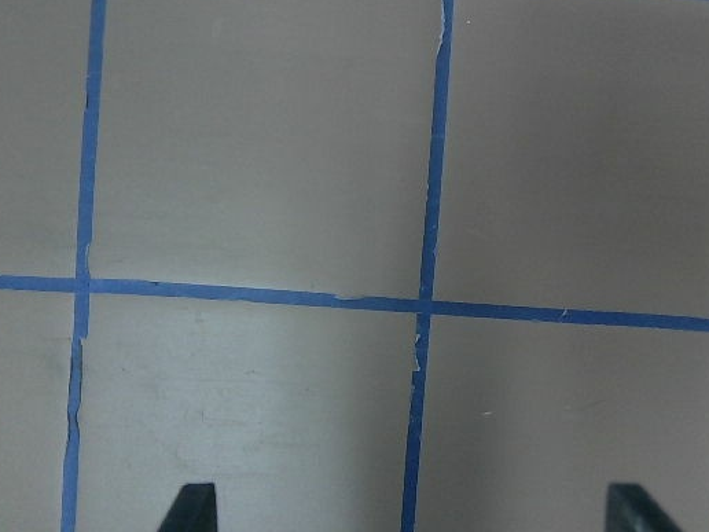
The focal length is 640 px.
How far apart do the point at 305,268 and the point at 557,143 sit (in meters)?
0.201

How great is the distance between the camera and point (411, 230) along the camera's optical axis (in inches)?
17.88

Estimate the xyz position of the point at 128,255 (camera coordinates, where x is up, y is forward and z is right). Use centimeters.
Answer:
(0.8, 44.8, -15.9)

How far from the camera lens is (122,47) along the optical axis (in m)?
0.443

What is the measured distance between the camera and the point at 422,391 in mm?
459

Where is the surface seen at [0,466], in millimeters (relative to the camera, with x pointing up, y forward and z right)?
(-142, 451, -251)

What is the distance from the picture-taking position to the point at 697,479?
467 mm

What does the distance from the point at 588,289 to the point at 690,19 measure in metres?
0.207

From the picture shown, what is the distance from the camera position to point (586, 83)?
45.4 centimetres

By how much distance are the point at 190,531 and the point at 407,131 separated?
36.5cm

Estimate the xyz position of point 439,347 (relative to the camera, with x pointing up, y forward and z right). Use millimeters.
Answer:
(-59, 458, 61)

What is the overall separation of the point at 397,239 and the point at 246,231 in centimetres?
10.7

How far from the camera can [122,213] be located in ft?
1.467

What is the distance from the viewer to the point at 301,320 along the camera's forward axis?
1.489 feet

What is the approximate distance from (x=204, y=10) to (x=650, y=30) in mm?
317

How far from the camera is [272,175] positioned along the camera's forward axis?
0.450 m

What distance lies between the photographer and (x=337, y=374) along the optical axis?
456mm

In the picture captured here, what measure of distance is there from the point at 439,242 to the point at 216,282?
16.1 cm
